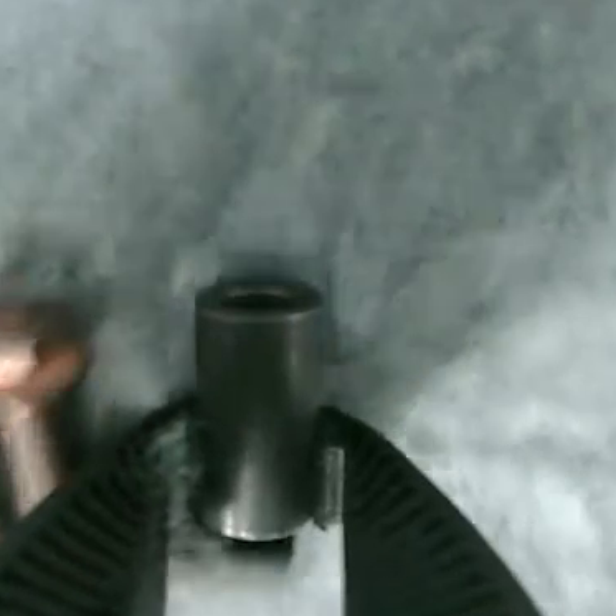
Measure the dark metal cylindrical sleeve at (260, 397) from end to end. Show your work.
Physical size ~ 3.9 cm
Edges: (260, 283), (260, 540)
Size in the image = 540 - 283 = 257 px
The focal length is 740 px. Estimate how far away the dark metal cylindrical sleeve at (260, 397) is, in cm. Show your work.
Distance from the camera = focal length * physical size / size in the image = 740 * 3.9 / 257 = 11.2 cm
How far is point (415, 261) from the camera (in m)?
0.113
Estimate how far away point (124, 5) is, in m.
0.098
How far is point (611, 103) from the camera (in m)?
0.103
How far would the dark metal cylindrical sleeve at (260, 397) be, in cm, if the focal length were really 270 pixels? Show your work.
Distance from the camera = focal length * physical size / size in the image = 270 * 3.9 / 257 = 4.1 cm
